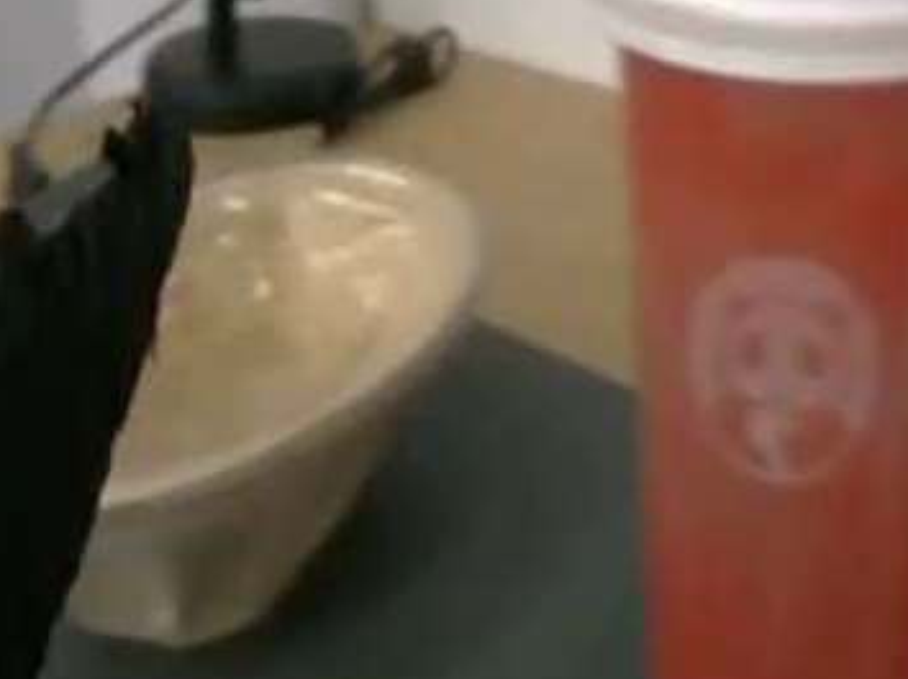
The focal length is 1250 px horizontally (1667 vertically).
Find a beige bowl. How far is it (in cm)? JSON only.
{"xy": [316, 301], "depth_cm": 49.8}
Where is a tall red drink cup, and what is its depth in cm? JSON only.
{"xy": [811, 32], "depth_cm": 22.7}
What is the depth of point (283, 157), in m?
0.76
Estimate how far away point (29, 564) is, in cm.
9.2
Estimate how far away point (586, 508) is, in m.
0.46
